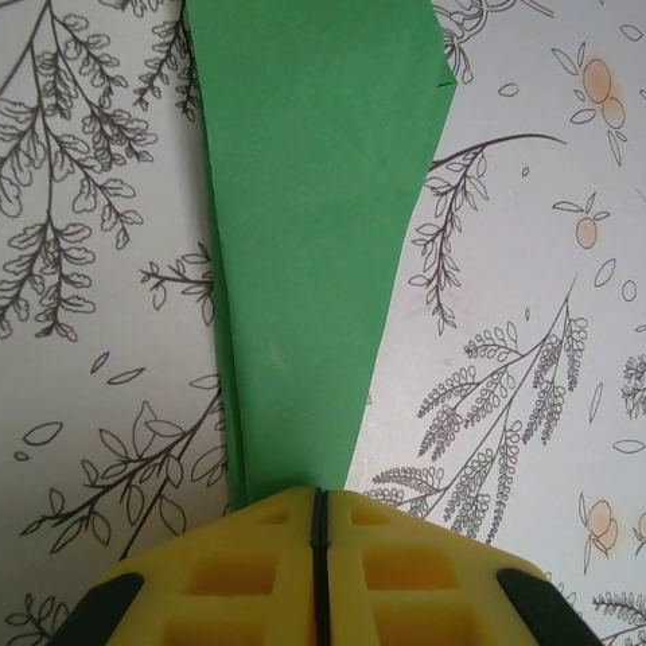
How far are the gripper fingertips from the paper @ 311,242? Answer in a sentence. Measured from the fingertips, the paper @ 311,242 is 4.9 centimetres away.
